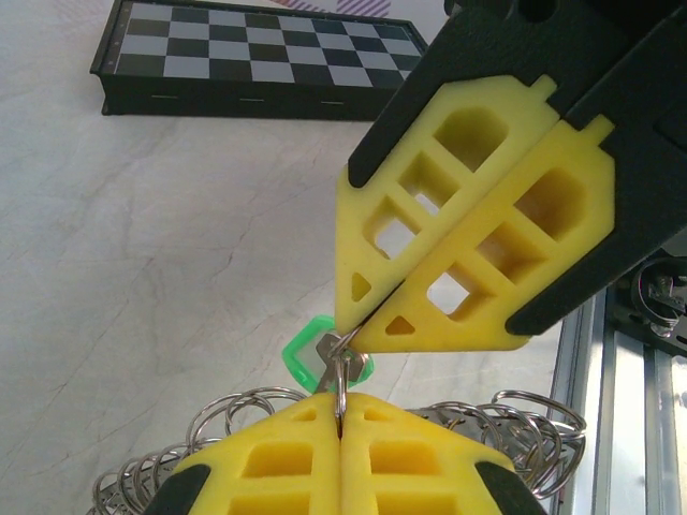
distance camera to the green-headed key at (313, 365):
11.9 cm
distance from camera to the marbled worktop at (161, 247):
30.2 cm
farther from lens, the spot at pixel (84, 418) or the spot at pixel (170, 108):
The spot at pixel (170, 108)
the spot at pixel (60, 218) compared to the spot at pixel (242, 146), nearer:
The spot at pixel (60, 218)
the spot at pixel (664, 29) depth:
6.1 cm
